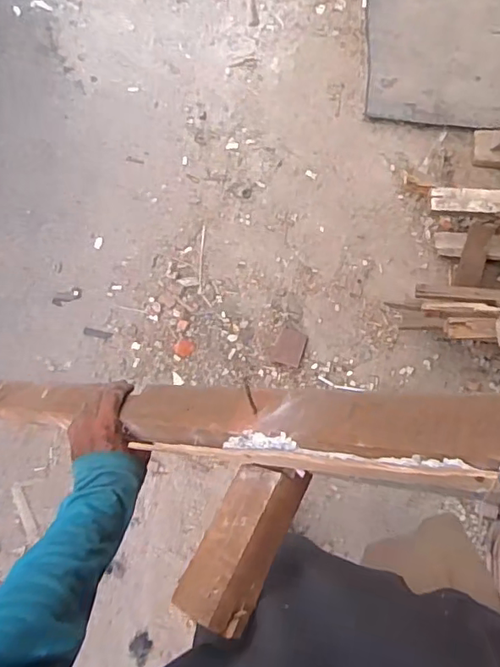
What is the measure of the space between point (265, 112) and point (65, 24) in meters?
0.697

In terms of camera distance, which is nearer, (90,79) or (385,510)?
(385,510)

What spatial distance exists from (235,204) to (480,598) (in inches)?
47.50

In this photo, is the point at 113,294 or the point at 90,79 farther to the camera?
the point at 90,79

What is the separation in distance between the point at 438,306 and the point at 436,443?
106.8 cm

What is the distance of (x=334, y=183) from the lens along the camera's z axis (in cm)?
162.0

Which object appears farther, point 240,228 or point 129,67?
point 129,67

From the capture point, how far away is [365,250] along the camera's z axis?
1575 millimetres

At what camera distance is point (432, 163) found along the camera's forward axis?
5.347 feet

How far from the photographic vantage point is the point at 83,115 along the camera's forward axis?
5.609 feet

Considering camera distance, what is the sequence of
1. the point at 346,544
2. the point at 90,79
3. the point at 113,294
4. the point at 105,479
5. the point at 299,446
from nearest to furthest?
1. the point at 299,446
2. the point at 105,479
3. the point at 346,544
4. the point at 113,294
5. the point at 90,79

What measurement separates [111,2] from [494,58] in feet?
3.936

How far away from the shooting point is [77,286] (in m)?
1.575

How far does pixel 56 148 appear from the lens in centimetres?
170.3

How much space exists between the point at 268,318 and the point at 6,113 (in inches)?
39.55

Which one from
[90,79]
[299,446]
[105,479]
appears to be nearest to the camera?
[299,446]

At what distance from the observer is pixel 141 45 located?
1786mm

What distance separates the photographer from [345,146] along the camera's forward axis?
1638 mm

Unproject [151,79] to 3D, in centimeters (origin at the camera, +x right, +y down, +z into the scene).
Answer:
(-29.2, -75.5, 174.0)

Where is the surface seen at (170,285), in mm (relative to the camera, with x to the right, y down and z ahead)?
(-214, -129, 1567)

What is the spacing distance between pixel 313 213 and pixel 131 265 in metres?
0.526

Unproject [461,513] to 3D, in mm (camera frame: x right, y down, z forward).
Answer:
(544, 463, 1412)

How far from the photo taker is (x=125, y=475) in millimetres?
659
